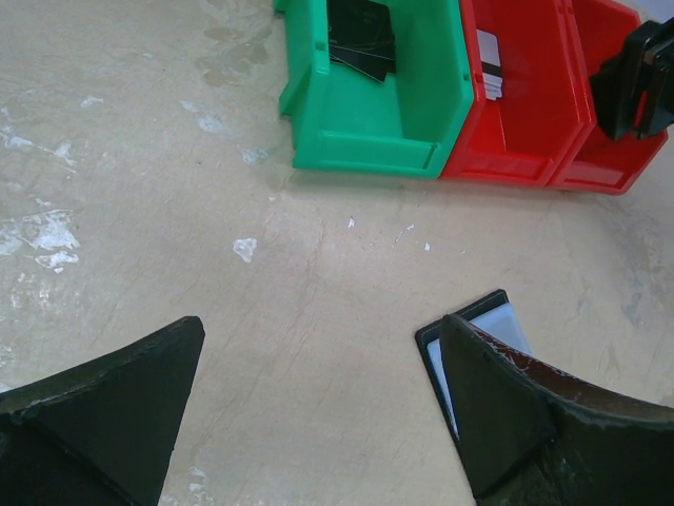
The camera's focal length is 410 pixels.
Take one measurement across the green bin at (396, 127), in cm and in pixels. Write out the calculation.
Physical size: about 13.1 cm
Edges: (284, 89), (472, 89)
Size in the image = 472 - 284 = 188 px
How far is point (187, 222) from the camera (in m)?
0.268
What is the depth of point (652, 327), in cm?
44.9
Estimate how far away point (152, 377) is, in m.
0.106
